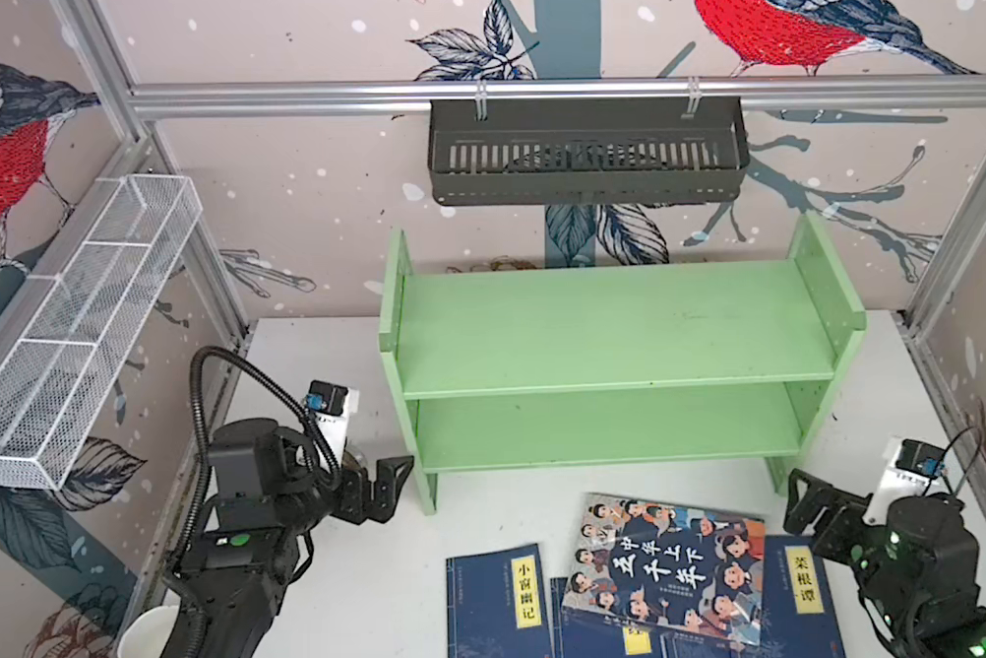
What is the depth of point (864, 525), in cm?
69.5
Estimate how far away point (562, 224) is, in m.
1.132
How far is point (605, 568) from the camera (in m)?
0.902
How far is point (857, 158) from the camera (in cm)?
104.2
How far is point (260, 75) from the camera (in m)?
0.931
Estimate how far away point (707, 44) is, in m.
0.925
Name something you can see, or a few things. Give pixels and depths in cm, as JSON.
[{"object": "black hanging wire basket", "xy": [601, 151], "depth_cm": 107.4}]
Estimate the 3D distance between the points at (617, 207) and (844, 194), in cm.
34.5
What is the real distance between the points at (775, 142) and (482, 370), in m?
0.567
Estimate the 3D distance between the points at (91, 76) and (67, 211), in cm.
18.3
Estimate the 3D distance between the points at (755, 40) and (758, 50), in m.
0.015
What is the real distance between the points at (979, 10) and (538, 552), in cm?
87.3
